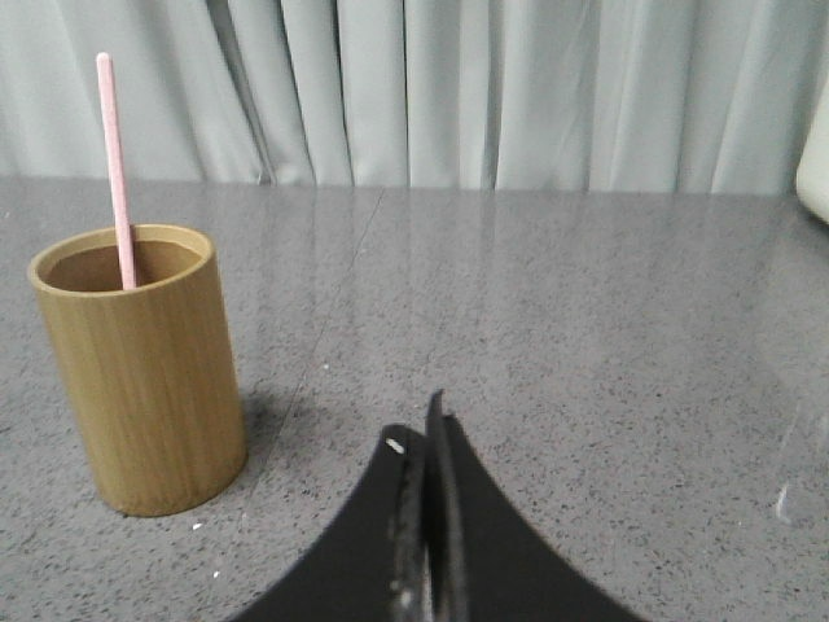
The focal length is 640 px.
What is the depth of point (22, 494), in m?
0.343
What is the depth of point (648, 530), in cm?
31.8
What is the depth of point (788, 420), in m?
0.392
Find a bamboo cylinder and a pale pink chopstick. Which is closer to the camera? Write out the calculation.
Bamboo cylinder: pixel (144, 367), depth ≈ 28.8 cm
Pale pink chopstick: pixel (114, 170), depth ≈ 33.0 cm
Comparison: 28.8 < 33.0
Answer: bamboo cylinder
